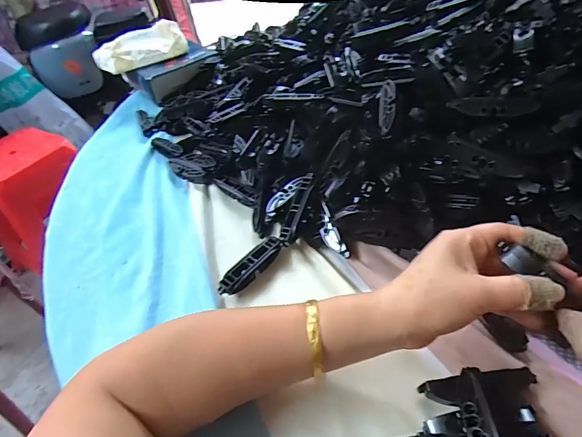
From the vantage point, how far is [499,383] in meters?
0.27

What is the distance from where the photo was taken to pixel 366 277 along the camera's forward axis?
1.219 feet

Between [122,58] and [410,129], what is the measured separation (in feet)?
1.73

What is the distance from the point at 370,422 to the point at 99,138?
587mm

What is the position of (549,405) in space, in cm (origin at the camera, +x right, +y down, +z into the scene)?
(18.4, 13.3, 27.2)

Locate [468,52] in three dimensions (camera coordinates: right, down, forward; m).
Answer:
(0.178, -0.166, 0.383)

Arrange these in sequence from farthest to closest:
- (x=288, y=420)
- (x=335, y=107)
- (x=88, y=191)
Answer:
(x=88, y=191) → (x=335, y=107) → (x=288, y=420)

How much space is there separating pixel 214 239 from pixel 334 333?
21.5cm

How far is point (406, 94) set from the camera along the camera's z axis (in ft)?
1.36

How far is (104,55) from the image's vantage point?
691 mm

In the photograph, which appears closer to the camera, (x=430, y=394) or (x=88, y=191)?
(x=430, y=394)

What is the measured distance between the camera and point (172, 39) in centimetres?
70.4

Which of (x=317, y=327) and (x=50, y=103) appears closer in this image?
(x=317, y=327)

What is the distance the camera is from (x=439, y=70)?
398 millimetres

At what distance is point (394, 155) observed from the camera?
0.40 meters

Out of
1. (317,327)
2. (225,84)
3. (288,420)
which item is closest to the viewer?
(317,327)

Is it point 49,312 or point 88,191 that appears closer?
point 49,312

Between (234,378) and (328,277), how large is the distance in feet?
0.49

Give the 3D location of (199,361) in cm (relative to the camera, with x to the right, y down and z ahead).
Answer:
(-6.0, 9.3, 25.1)

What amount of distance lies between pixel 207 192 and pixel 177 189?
4.7 centimetres

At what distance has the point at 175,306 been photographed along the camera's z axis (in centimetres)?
36.7

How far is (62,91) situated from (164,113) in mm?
1835

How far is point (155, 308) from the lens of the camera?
1.206 feet
